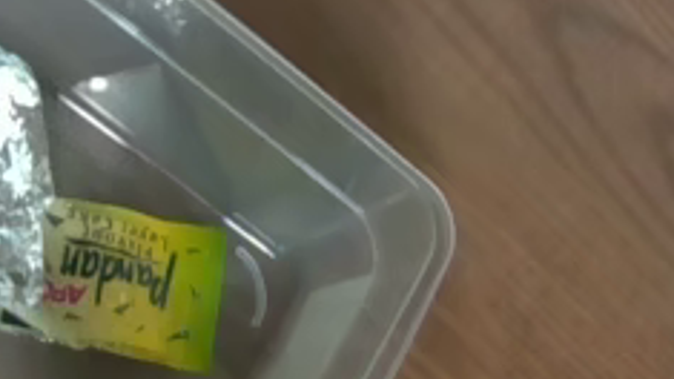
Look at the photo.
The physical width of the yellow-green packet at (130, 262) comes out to 6.3 centimetres.
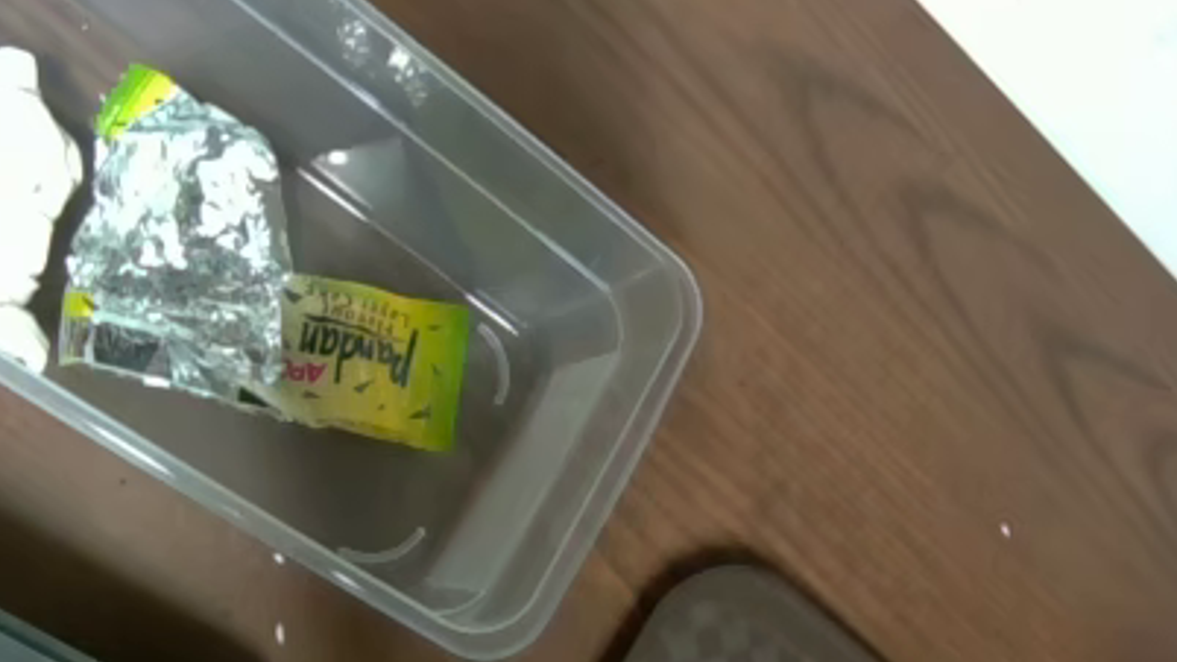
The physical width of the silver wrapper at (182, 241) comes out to 6.2 centimetres.
